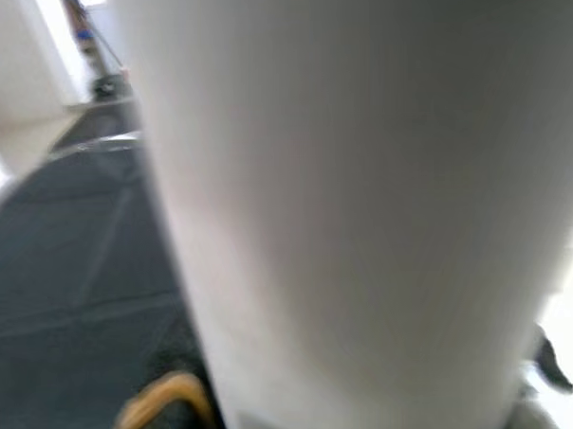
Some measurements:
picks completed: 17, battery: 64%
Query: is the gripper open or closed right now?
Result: Can't tell, the gripper's jaws aren't clearly visible in this view.
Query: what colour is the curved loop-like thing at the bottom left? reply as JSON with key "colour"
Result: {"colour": "orange"}
Query: Tell me if the spot at pixel 258,353 is farther away than the spot at pixel 58,322.
Result: No
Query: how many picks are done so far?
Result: 17 picks are completed so far.
Query: Distance of the spot @ 348,201 relative to the spot at pixel 189,356 in cm?
Result: 4.3 centimeters
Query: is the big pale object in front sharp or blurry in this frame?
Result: It's blurry.
